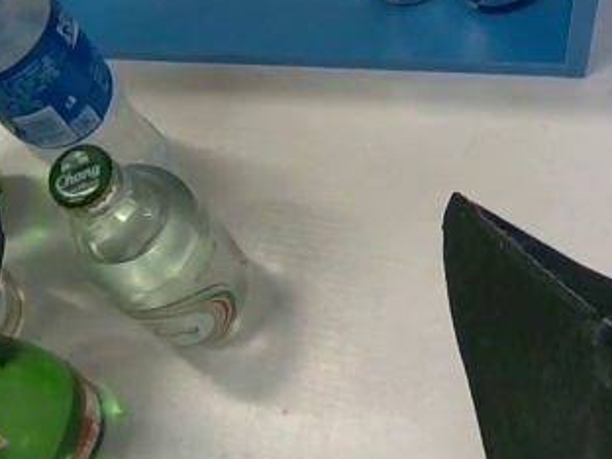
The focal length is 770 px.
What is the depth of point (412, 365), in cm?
39.1
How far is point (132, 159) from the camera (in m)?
0.44
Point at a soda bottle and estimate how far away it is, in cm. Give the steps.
Pixel: (153, 250)
Edge pixels: (102, 289), (195, 196)
Size in the image = sqrt((195 - 102)^2 + (289 - 196)^2) = 132 px
True size: about 5.7 cm
Depth = focal length * true size / size in the image = 770 * 5.7 / 132 = 33.2 cm
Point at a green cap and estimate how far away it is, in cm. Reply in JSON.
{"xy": [79, 181], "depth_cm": 29.6}
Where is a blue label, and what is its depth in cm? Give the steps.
Pixel: (53, 97)
Edge pixels: (2, 123), (92, 48)
Size in the image = sqrt((92 - 2)^2 + (123 - 48)^2) = 117 px
True size: about 5.8 cm
Depth = focal length * true size / size in the image = 770 * 5.8 / 117 = 38.2 cm
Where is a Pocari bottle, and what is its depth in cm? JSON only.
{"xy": [18, 50], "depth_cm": 34.6}
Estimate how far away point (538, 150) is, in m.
0.43
